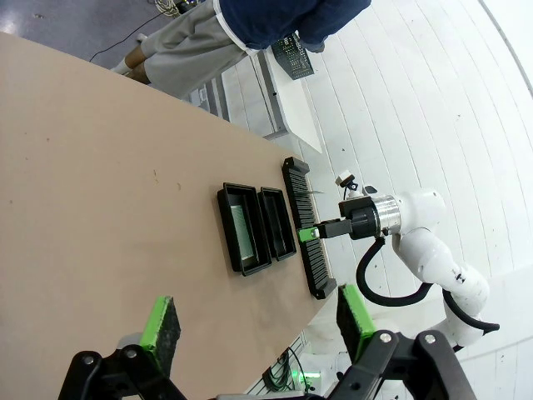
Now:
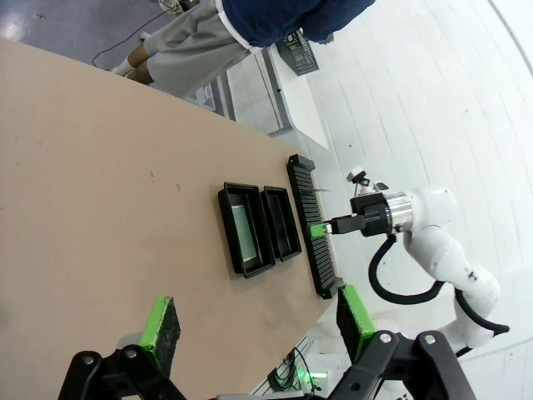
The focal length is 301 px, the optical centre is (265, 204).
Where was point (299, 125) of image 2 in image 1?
[293, 128]
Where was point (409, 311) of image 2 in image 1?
[398, 312]
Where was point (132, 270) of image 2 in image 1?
[135, 266]
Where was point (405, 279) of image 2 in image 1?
[395, 281]
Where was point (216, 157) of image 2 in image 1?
[215, 159]
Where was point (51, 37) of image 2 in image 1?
[49, 37]
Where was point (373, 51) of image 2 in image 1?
[367, 56]
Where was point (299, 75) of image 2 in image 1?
[294, 79]
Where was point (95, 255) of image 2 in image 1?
[100, 251]
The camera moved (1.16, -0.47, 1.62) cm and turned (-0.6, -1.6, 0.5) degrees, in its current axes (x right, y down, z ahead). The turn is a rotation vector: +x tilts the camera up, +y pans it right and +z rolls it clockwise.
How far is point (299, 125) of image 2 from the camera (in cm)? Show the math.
In image 1: (293, 128)
Lens distortion: small
Without the rotation = (293, 128) rotated by (0.6, 1.6, -0.5) degrees = (301, 124)
Shift in x = 301 - 299 = 2 px, too small to triangulate
Estimated depth ≈ 128.2 cm
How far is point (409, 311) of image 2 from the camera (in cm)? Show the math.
In image 1: (398, 312)
Lens distortion: too large to triangulate
Estimated depth ≈ 181.5 cm
